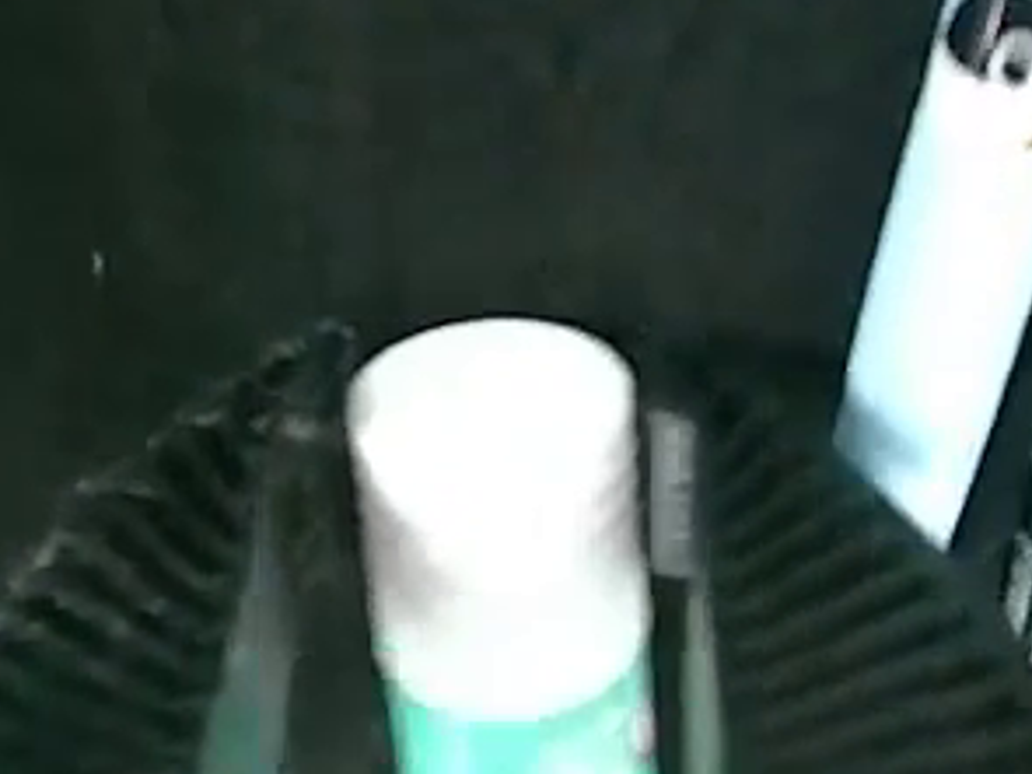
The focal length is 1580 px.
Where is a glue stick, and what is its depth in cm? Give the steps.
Location: (488, 422)
Opposite edges: (387, 692), (645, 676)
Apparent span = √((645 - 387)² + (692 - 676)²) = 258 px
Real span ≈ 2.1 cm
Distance from the camera = focal length × real span / apparent span = 1580 × 2.1 / 258 = 12.9 cm
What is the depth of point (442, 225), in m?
0.13
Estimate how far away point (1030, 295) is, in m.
0.12
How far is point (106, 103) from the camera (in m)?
0.12
